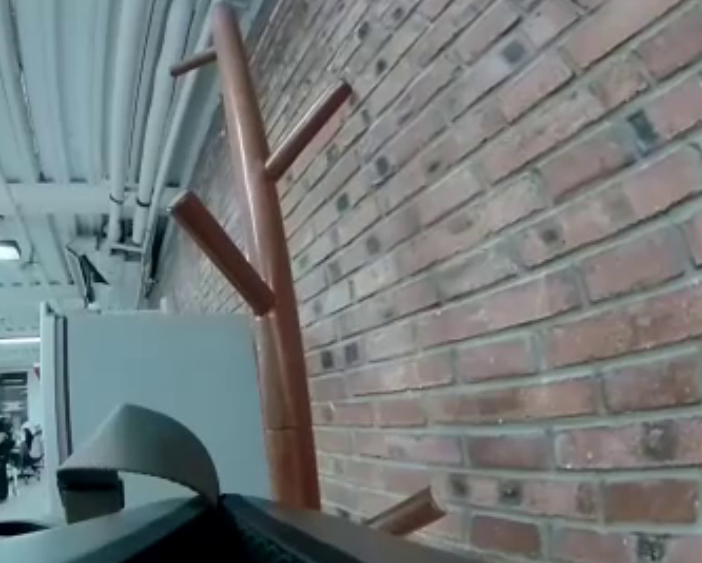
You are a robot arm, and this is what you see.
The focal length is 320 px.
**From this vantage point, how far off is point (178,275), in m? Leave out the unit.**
1.874

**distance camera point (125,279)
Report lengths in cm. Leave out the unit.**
259.8

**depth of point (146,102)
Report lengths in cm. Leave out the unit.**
142.9

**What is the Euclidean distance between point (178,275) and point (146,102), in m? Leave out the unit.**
1.066

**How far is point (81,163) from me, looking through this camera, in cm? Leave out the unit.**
162.9

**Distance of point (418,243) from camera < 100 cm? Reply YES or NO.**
YES

